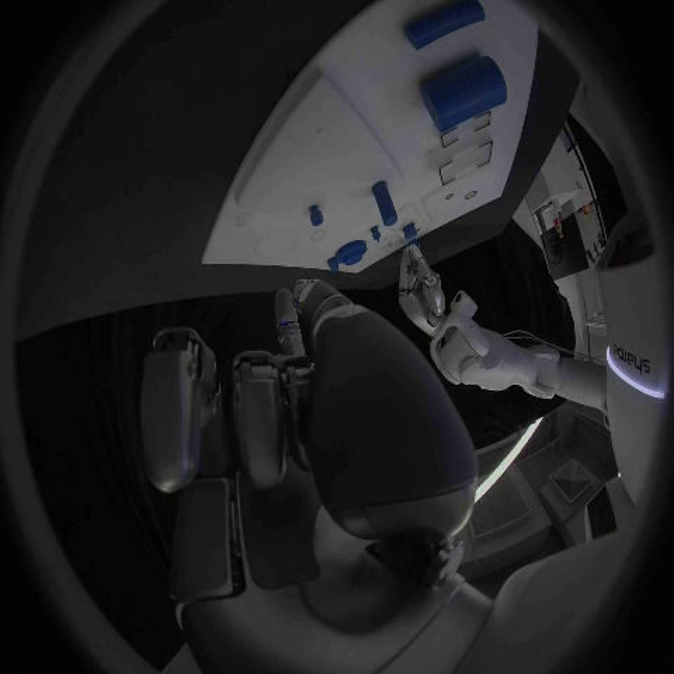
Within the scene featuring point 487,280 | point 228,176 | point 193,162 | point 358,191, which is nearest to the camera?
point 193,162

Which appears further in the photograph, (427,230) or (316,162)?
(427,230)

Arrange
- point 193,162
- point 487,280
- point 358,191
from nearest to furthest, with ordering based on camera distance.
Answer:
point 193,162, point 358,191, point 487,280

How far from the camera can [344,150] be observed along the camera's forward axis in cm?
12.1

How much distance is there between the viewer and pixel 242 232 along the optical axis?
185 millimetres

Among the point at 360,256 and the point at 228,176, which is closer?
the point at 228,176

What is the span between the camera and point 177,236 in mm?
148

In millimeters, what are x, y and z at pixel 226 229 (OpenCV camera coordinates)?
(-112, -91, 170)

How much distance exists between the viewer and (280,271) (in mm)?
335

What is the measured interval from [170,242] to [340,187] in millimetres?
185

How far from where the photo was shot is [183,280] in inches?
8.48

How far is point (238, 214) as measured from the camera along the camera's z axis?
6.22 inches

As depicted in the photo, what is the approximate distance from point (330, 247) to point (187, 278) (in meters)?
0.230

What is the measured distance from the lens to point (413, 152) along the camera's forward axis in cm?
14.9

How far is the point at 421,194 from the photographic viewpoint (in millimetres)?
224

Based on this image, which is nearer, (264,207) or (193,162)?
(193,162)

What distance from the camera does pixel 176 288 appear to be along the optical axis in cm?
22.3

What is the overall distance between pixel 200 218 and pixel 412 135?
21.3cm

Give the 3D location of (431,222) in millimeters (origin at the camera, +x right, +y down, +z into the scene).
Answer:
(193, -177, 313)

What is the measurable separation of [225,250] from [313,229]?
117 mm

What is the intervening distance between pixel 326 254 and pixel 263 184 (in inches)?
8.39

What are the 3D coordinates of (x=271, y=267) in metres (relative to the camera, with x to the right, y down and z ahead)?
(-0.104, -0.095, 0.307)
